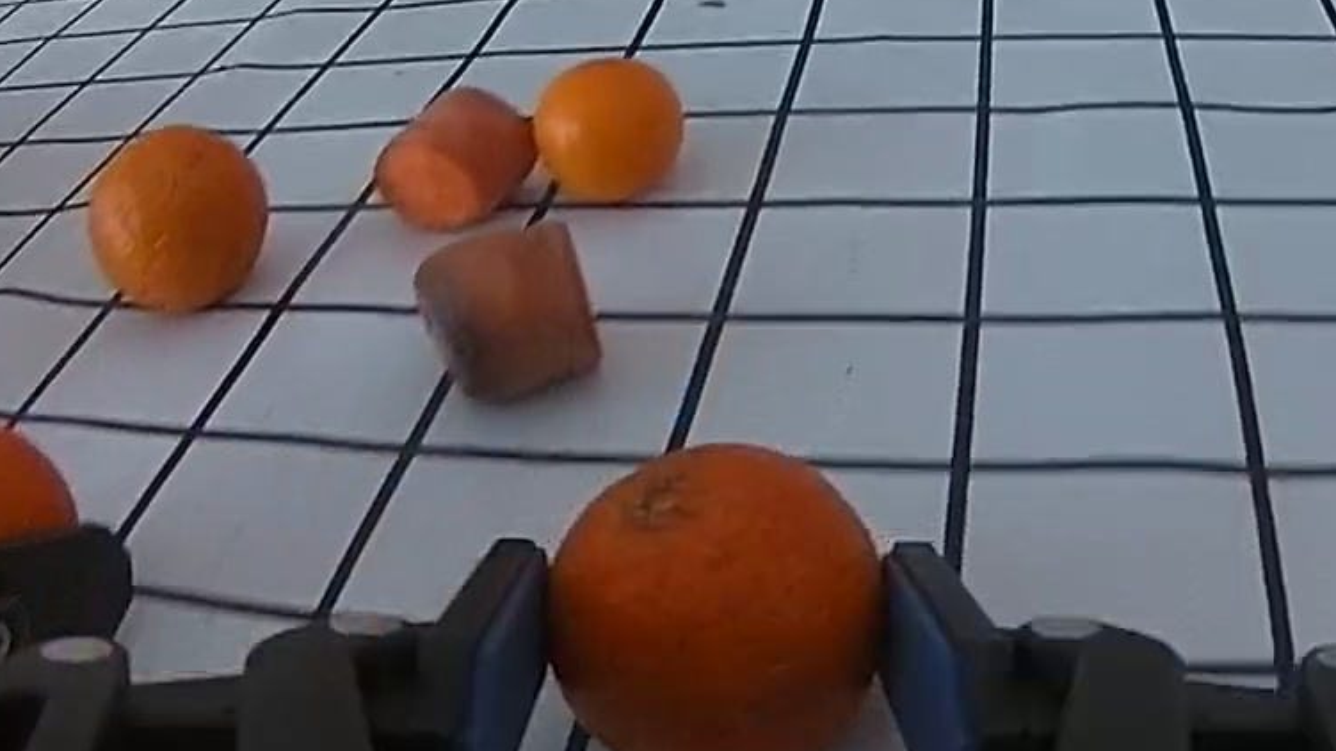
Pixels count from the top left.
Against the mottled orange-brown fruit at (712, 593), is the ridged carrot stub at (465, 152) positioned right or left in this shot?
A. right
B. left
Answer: B
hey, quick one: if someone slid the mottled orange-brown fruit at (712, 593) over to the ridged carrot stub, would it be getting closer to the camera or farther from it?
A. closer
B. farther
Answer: B
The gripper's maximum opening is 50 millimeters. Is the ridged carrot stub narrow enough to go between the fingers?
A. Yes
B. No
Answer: A
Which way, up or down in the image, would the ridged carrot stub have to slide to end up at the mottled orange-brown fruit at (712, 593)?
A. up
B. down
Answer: B
